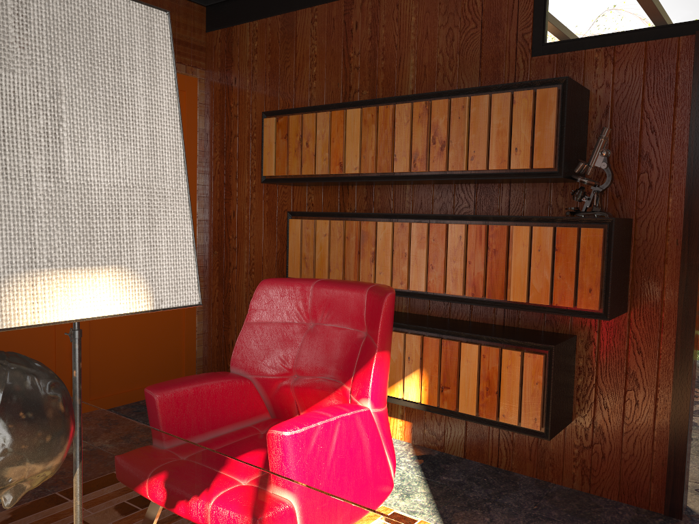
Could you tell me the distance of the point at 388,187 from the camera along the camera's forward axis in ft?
10.5

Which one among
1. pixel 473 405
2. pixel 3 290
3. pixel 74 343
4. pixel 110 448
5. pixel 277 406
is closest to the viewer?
pixel 3 290

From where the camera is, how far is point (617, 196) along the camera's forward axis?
2529 mm

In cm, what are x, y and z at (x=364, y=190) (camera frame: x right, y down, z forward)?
(8, -39, 330)

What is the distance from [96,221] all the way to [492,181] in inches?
92.6

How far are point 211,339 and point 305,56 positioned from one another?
195 centimetres

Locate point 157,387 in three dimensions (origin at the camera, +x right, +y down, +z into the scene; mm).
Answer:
(-574, 376, 1809)

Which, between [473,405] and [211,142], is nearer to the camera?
[473,405]

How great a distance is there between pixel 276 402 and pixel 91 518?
1.08 m

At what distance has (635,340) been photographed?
2511 mm

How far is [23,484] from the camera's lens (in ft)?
1.89

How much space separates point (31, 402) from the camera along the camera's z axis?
0.56 m

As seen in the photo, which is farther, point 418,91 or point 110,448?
point 418,91

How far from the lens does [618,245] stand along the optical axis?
2.32 m

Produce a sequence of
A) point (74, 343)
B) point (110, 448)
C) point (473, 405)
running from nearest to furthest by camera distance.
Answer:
point (74, 343), point (110, 448), point (473, 405)

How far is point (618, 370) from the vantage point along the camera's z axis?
256 cm

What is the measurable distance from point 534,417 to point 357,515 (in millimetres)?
1543

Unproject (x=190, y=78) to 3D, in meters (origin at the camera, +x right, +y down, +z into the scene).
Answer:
(-1.04, -1.19, 3.94)

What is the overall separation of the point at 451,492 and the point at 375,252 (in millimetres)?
1128

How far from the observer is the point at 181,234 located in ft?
1.86

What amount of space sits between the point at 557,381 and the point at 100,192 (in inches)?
90.6

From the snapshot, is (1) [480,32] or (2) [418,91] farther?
(2) [418,91]

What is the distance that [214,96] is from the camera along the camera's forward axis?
3.99 metres
